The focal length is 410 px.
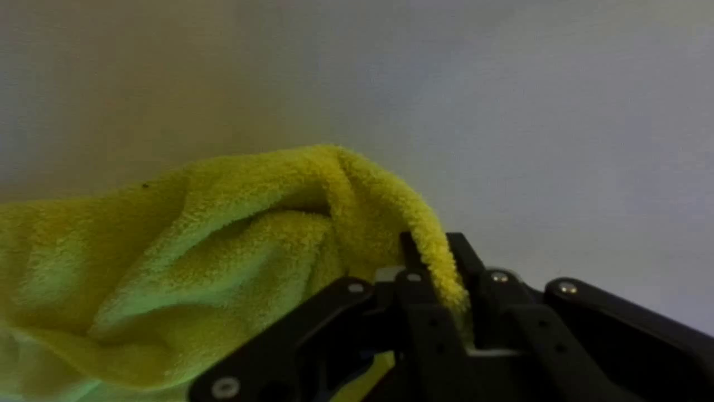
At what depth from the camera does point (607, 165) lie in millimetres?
213

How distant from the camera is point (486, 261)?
0.751 feet

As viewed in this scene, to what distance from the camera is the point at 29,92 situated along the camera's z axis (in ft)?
0.719

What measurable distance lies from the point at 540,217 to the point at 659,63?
92 millimetres

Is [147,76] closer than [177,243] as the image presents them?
No

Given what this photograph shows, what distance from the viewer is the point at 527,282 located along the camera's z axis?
23.1 centimetres

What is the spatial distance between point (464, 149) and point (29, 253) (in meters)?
0.217

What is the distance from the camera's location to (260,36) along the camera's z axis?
0.205 metres

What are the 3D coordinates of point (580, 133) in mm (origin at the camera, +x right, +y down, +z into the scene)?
(113, -36, 209)

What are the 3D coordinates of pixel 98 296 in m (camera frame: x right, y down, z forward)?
(-0.127, 0.045, 0.199)

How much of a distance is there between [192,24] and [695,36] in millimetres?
245

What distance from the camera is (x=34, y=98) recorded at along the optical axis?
220mm

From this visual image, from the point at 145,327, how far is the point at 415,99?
0.173m

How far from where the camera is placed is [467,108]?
0.210m

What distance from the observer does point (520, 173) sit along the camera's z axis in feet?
0.709

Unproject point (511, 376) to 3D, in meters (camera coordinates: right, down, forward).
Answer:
(0.033, 0.038, 0.089)

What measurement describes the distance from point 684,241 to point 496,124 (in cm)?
12.1

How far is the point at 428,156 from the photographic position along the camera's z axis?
0.710ft

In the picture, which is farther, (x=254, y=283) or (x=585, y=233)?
(x=585, y=233)

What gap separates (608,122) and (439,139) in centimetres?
8.5

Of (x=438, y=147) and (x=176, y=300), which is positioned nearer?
(x=176, y=300)
